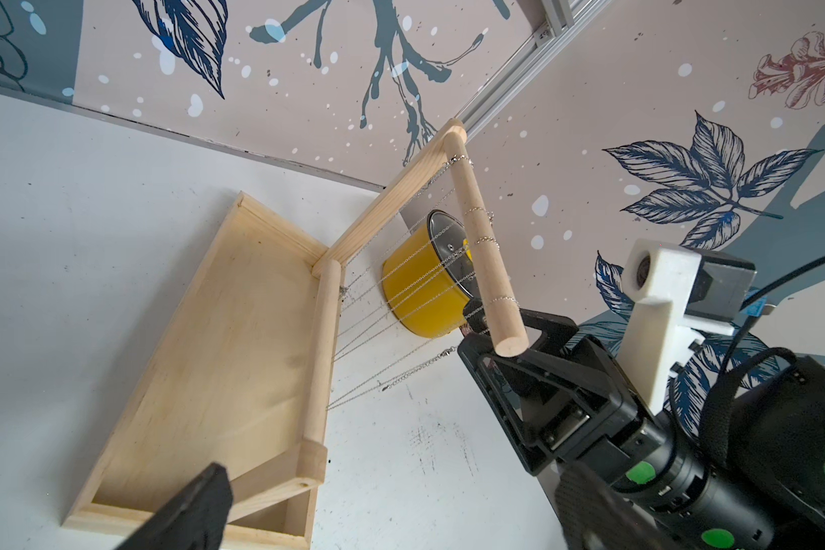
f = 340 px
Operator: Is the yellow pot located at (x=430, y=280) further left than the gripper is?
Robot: No
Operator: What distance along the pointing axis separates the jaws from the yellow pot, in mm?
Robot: About 368 mm
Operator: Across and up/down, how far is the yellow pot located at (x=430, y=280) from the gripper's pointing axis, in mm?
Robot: Right: 54 mm; down: 123 mm
